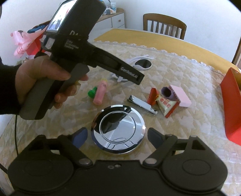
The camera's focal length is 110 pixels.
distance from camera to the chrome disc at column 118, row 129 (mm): 145
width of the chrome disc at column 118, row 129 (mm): 74
